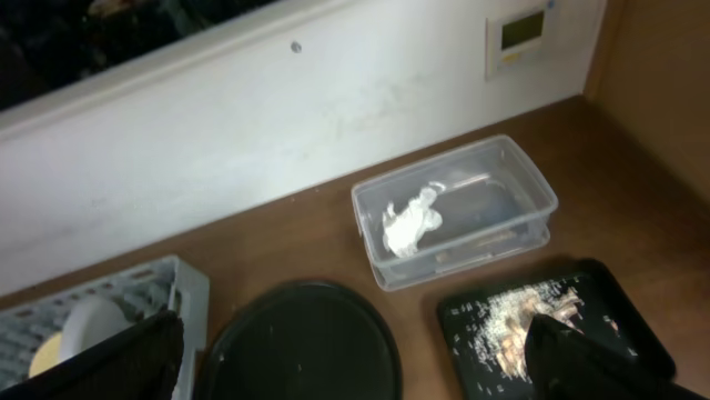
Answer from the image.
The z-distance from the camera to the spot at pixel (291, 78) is 66.6 centimeters.
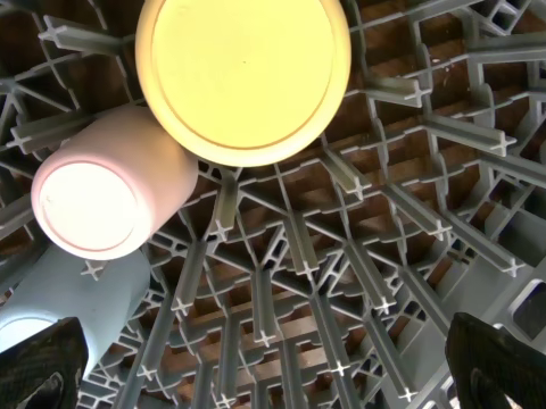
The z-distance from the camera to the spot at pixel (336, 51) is 16.8 centimeters.
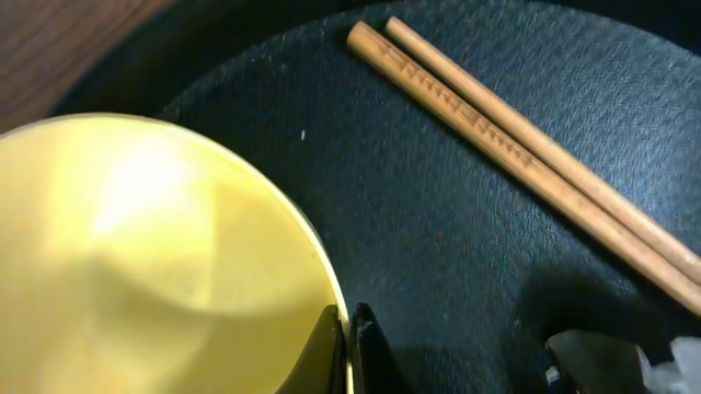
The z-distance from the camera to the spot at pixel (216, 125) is 12.7 centimeters.
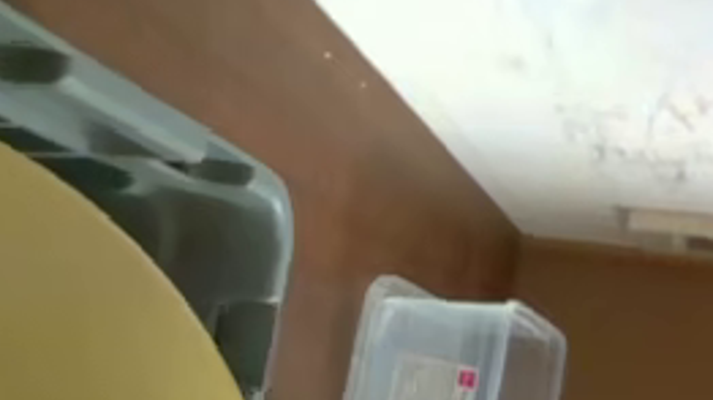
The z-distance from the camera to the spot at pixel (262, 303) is 29.7 centimeters.
